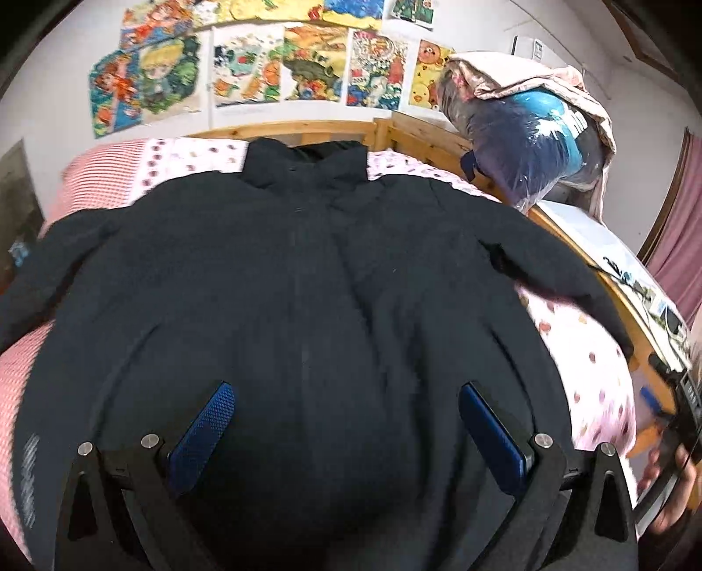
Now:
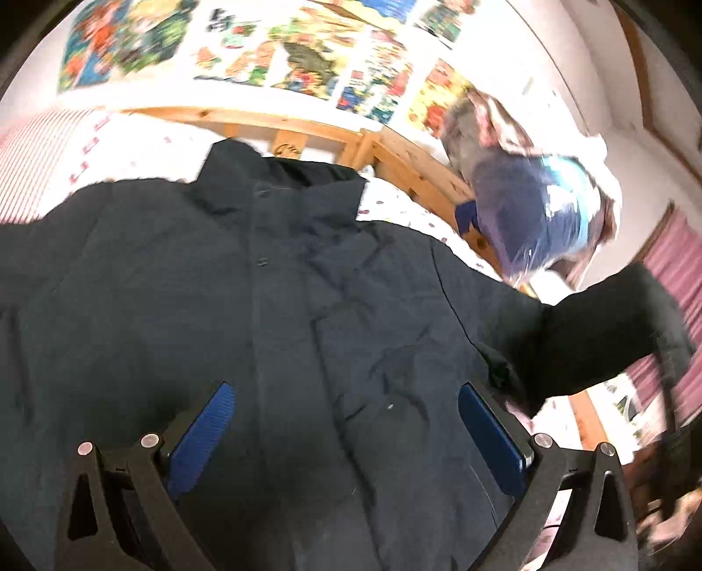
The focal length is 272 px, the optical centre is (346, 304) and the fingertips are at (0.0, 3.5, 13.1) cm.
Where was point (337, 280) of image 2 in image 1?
[354, 212]
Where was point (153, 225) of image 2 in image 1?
[212, 201]
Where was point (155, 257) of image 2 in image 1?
[215, 223]
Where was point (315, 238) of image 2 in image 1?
[336, 191]
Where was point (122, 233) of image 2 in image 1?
[190, 210]
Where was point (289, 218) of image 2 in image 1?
[315, 182]
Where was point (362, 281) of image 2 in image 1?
[372, 209]
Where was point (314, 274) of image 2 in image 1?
[337, 211]
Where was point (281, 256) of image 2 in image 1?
[310, 205]
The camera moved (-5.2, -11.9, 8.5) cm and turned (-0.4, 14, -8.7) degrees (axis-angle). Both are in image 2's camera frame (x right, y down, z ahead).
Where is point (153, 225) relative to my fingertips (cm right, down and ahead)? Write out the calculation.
In image 1: (212, 201)
Lens distortion: too large to triangulate
Depth by eye ≈ 20.4 cm
Right of the camera ≈ -18.5 cm
Down from the camera ≈ -7.6 cm
From the fingertips = (right, down, depth) − fingertips = (-18.5, -7.6, 20.4) − (0.0, 3.5, 13.1) = (-18.5, -11.1, 7.3) cm
Between the fingers? no
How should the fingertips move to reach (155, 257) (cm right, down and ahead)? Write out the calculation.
In image 1: (215, 223)
Lens distortion: too large to triangulate
Depth by eye ≈ 19.1 cm
Right of the camera ≈ -16.6 cm
Down from the camera ≈ -4.1 cm
From the fingertips = (right, down, depth) − fingertips = (-16.6, -4.1, 19.1) − (0.0, 3.5, 13.1) = (-16.6, -7.6, 6.0) cm
Between the fingers? no
